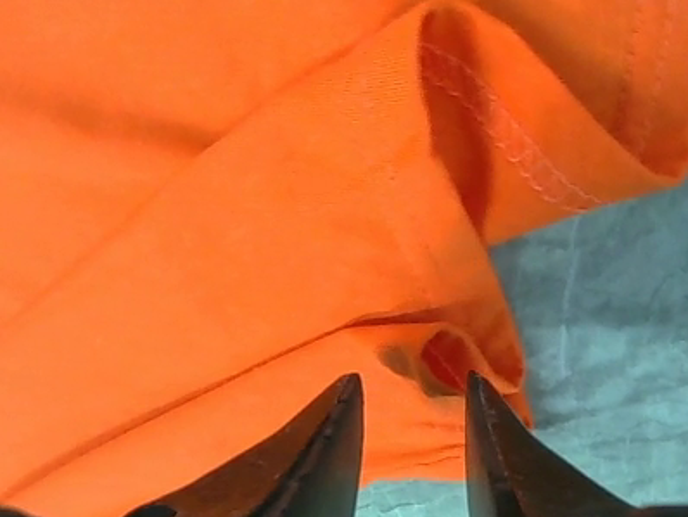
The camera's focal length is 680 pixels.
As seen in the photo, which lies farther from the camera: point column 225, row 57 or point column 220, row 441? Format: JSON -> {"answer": "point column 220, row 441"}
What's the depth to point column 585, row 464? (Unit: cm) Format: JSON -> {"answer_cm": 17.5}
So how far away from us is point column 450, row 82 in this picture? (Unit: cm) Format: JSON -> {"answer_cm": 13.6}
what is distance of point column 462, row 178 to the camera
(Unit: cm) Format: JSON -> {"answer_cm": 14.4}
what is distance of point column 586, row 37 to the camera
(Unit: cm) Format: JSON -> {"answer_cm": 12.8}
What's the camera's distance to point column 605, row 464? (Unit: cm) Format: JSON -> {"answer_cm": 17.3}
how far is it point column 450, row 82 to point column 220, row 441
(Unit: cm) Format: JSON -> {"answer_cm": 12.3}
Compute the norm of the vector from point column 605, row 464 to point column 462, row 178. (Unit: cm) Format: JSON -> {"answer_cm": 9.0}
